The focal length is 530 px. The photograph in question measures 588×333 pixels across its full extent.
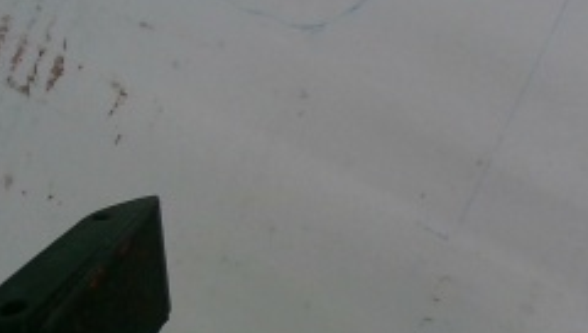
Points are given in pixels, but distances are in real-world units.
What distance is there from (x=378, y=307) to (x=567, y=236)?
0.078 meters

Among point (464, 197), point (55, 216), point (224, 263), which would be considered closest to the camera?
point (464, 197)

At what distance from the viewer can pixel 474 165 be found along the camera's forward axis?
0.674 ft

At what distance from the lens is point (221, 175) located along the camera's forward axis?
23.0 cm

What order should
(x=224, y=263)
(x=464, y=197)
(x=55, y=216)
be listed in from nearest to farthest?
1. (x=464, y=197)
2. (x=224, y=263)
3. (x=55, y=216)

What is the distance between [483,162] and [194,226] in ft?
0.403

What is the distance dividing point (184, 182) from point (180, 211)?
0.042 ft

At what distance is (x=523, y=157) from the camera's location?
0.660ft

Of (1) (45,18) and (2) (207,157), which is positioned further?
(1) (45,18)

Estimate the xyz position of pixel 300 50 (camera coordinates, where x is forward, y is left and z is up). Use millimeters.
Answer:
(227, -3, 49)

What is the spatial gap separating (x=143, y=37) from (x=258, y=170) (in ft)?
0.262

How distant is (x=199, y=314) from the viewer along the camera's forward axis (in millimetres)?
227

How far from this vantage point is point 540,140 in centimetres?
20.0

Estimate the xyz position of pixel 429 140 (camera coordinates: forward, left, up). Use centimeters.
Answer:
(21.0, -5.5, 1.0)

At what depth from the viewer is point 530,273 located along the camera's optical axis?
0.196 metres

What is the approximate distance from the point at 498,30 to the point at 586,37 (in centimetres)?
3.4

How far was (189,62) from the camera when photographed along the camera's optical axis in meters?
0.238

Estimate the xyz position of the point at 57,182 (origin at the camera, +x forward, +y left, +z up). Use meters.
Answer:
(0.248, 0.105, -0.008)

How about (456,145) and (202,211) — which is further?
(202,211)

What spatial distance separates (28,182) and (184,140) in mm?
78

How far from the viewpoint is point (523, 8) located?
20.6 centimetres

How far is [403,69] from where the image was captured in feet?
0.707

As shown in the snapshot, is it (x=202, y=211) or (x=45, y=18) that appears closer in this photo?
(x=202, y=211)
